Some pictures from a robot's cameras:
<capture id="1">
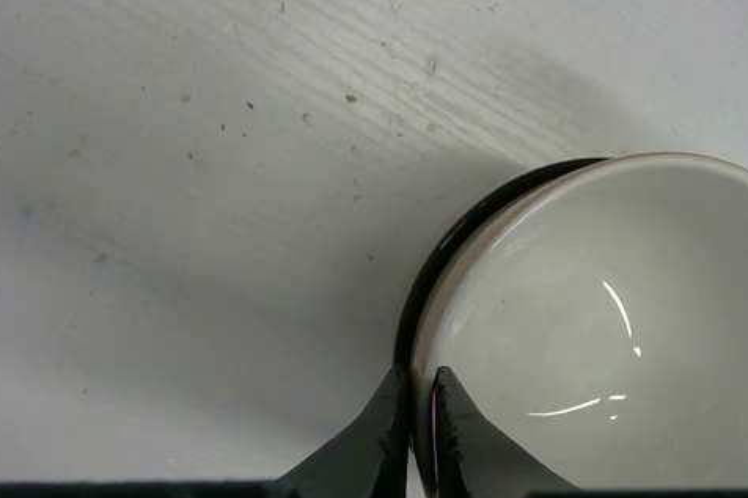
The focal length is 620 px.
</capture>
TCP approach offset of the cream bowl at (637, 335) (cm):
3.0
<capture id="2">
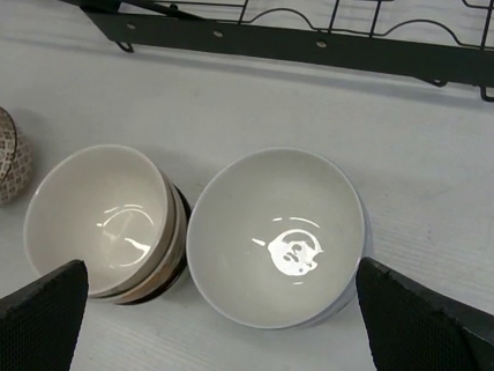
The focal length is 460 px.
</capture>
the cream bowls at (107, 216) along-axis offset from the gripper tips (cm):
15.5
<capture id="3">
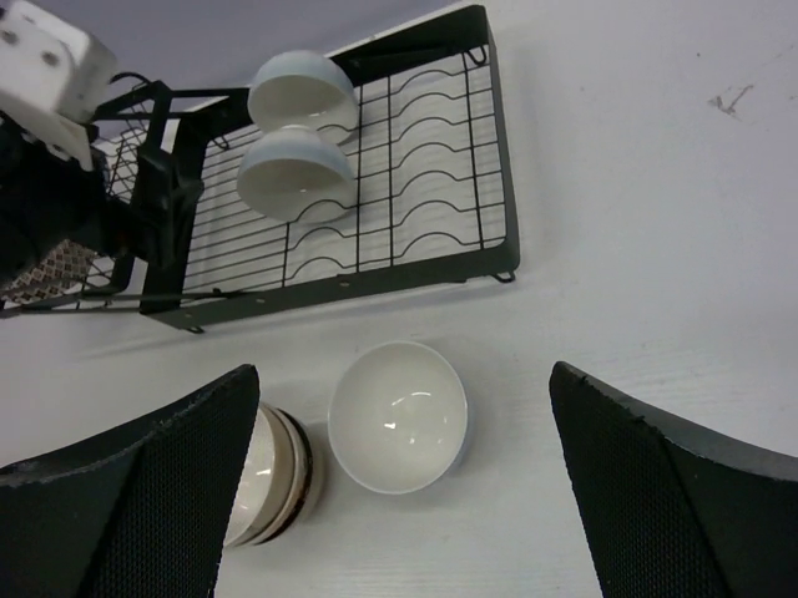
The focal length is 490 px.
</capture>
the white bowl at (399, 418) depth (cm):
44.2
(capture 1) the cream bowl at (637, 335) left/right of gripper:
right
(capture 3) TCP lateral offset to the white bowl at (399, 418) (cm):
left 0.7
